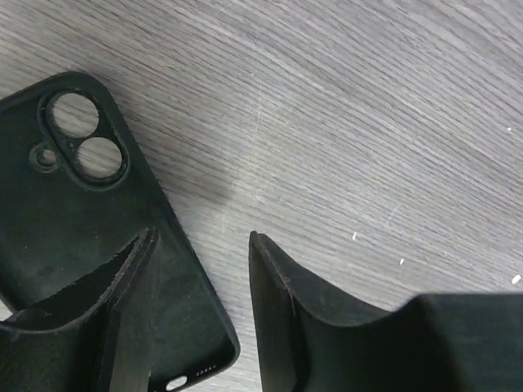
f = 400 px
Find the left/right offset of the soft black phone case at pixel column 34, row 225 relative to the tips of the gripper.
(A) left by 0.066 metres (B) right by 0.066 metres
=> A
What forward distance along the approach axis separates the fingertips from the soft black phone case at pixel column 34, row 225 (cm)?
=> 0.9 centimetres
